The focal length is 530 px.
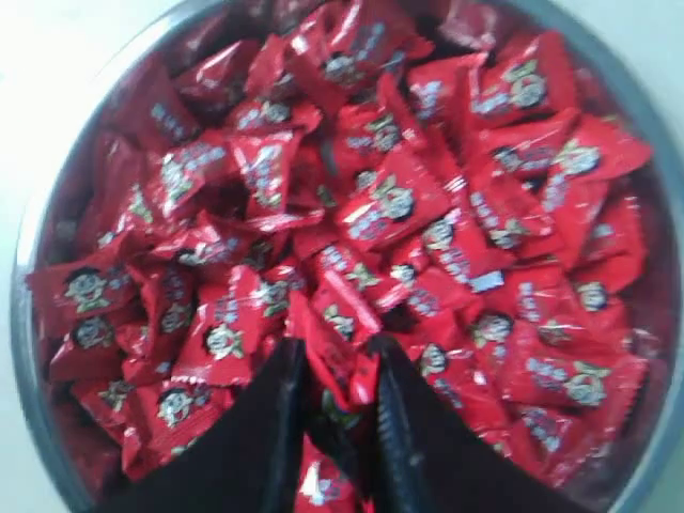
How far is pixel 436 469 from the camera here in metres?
0.069

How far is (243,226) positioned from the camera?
19.6 cm

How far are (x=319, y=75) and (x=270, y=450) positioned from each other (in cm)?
14.4

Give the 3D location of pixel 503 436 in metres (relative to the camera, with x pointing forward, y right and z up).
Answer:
(0.192, 0.059, -0.073)

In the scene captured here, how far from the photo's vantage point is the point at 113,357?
20.5cm

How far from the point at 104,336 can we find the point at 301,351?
12.6cm

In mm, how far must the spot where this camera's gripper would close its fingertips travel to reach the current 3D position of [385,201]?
84

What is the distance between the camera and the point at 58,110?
0.753 ft

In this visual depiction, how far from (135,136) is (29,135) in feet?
0.260

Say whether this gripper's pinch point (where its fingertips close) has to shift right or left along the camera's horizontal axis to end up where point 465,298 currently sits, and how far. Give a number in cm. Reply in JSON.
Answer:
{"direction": "right", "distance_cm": 4.7}

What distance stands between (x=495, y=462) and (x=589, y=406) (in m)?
0.129

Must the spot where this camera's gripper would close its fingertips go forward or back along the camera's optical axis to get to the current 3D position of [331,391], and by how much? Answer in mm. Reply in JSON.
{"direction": "back", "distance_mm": 26}

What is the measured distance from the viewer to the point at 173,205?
188 mm

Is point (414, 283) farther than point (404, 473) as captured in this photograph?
Yes

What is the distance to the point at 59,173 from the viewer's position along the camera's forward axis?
0.622 feet

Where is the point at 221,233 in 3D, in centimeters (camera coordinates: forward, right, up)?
(18.9, -4.3, 0.0)

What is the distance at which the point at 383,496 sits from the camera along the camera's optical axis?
9.3 cm

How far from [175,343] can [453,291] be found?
0.107 meters

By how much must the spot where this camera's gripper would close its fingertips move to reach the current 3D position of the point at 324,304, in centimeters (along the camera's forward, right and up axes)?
(7.4, -0.5, 0.6)

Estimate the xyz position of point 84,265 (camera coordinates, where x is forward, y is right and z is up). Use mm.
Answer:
(189, -91, -11)

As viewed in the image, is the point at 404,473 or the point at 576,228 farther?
the point at 576,228

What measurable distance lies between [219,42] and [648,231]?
16.6 cm

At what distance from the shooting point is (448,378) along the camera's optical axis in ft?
0.635

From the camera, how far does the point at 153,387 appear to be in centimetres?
20.2

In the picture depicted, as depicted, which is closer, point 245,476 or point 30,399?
point 245,476
